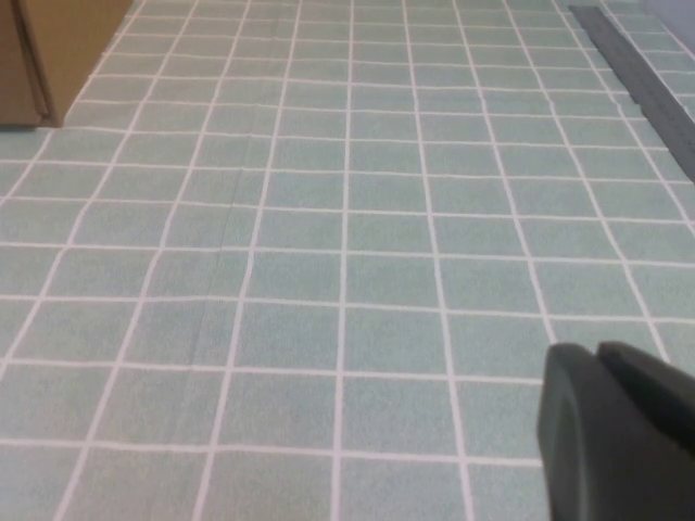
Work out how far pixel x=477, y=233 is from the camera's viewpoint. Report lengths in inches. 14.4 inches
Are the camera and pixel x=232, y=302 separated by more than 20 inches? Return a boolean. false
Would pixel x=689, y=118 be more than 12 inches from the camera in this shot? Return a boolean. true
